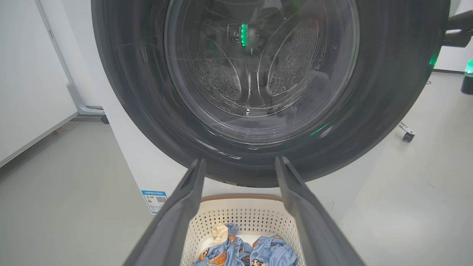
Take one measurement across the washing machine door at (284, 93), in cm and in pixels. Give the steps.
Real size: about 49.2 cm
Opposite edges: (115, 93), (419, 93)
Apparent size = 419 - 115 = 304 px
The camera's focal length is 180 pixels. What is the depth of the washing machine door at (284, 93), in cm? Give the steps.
Depth = focal length * real size / apparent size = 180 * 49.2 / 304 = 29.1 cm
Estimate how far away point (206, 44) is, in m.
0.321
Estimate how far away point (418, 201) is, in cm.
65.1
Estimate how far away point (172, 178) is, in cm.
46.5
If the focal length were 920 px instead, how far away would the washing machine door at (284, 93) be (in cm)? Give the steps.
Depth = focal length * real size / apparent size = 920 * 49.2 / 304 = 148.9 cm
